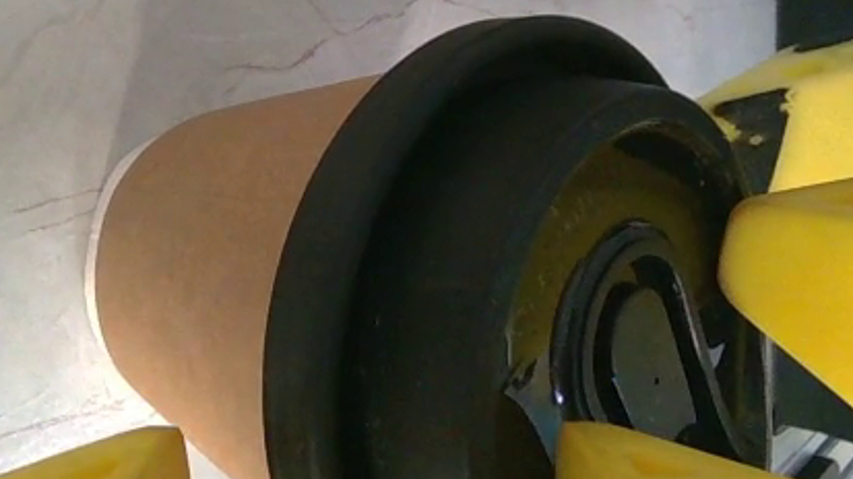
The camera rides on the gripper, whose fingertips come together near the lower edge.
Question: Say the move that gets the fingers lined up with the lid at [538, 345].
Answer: Move the gripper 1.9 centimetres right and 1.3 centimetres up.

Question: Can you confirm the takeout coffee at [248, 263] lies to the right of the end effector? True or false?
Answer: false

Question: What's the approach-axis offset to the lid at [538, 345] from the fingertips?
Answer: The lid at [538, 345] is 0.6 centimetres ahead.

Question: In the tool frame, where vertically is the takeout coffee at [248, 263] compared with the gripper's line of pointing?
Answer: Looks like 1.3 centimetres up.

